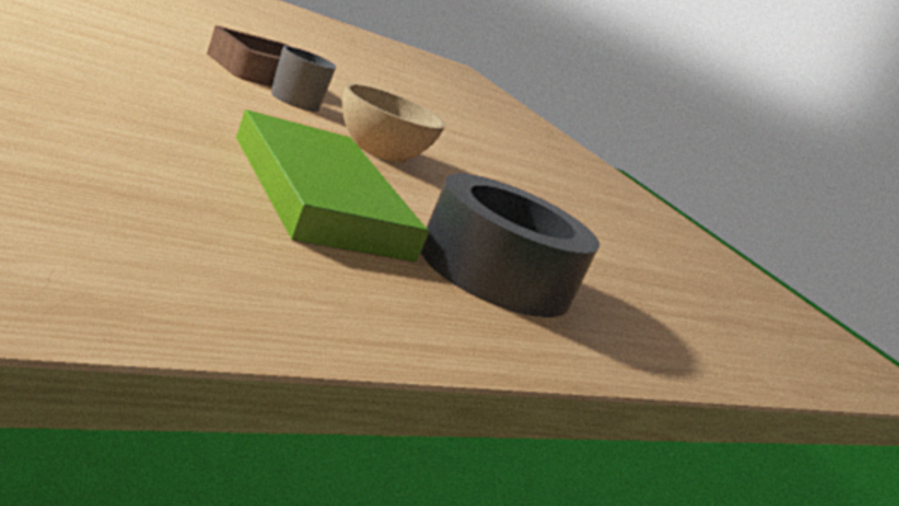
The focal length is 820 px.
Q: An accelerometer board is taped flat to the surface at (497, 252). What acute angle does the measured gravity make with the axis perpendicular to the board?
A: Approximately 90°.
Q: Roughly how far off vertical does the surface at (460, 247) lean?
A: Approximately 0°.
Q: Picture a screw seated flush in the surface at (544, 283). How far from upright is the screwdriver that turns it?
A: Approximately 90°.
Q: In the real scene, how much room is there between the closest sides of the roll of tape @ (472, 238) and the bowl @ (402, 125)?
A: Approximately 11.8cm.
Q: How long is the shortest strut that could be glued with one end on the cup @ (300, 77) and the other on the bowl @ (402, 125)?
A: Approximately 3.2cm.
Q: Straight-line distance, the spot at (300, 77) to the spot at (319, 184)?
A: Approximately 25.7cm.
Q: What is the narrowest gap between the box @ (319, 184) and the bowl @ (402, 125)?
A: Approximately 4.3cm.
